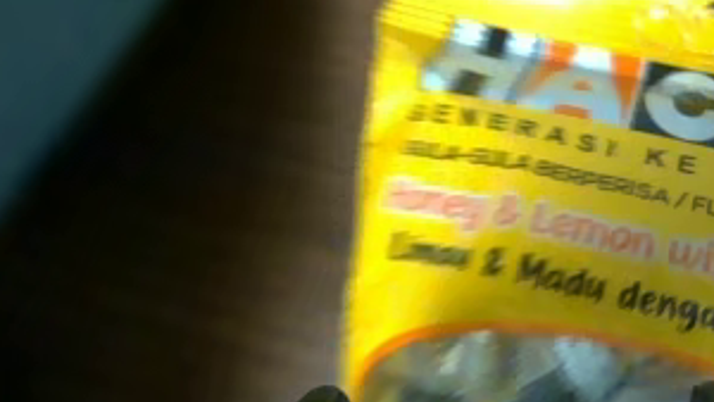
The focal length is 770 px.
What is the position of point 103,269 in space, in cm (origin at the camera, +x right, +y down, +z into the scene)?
(-5.1, 1.4, 17.4)

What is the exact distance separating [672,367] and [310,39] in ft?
0.331

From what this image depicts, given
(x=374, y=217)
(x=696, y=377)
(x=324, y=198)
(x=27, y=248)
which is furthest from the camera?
(x=27, y=248)

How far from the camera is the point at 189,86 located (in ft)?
0.570

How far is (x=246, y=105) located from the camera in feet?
0.553

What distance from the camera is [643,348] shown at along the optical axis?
102 mm

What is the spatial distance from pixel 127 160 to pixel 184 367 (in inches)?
1.79

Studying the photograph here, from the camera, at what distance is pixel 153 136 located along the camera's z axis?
0.573 ft

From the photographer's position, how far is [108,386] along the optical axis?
0.555 feet

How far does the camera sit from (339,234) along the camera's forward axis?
157 mm

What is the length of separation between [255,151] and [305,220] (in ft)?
0.061

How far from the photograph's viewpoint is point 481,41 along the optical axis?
133 millimetres

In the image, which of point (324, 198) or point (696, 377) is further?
point (324, 198)

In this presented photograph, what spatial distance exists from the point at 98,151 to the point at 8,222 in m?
0.065

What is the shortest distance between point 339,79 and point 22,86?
59 mm

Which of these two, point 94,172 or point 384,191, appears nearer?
point 384,191

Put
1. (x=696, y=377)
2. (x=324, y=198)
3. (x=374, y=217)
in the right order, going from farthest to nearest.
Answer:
(x=324, y=198)
(x=374, y=217)
(x=696, y=377)

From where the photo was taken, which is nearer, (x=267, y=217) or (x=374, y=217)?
(x=374, y=217)

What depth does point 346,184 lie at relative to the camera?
0.158 meters

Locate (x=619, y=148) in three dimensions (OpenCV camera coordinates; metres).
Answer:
(0.041, -0.008, 0.115)

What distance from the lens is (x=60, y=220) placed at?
179 millimetres

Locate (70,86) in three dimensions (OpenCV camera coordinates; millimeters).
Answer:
(-42, -17, 125)

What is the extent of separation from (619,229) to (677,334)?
17 mm
